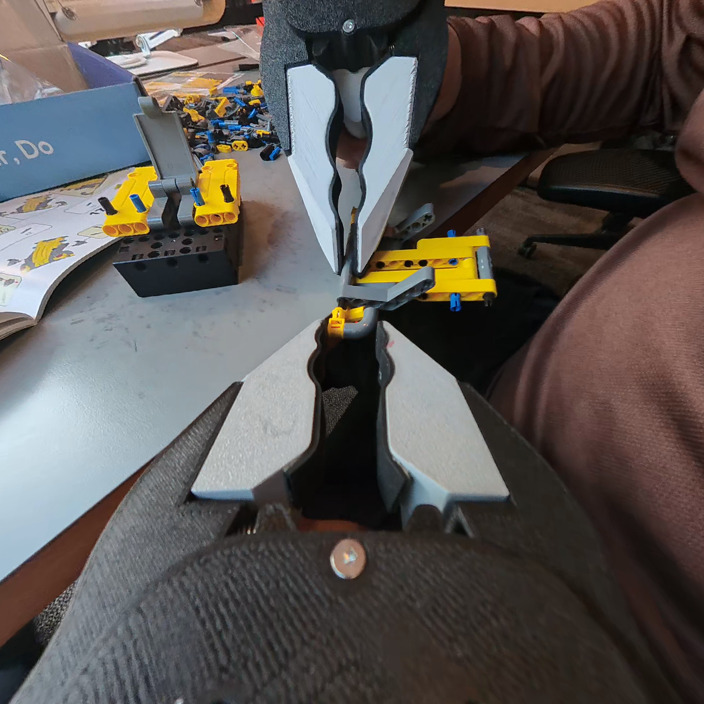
Seen from the camera, the grey table at (114,381) lies at a depth of 13.9cm.
The estimated depth of pixel (283,169) from the camera is 27.3cm.
Out of pixel (257,372) and pixel (518,3), closest to the camera is pixel (257,372).
The distance between the camera and pixel (144,439) comes out to 12.2cm.
As for pixel (637,318) and pixel (53,73), the farther away is pixel (53,73).
In this image, the depth of pixel (609,345) is roughly 12.8cm.
The estimated distance from the grey table at (114,381) to pixel (53,73) is 46.6cm.
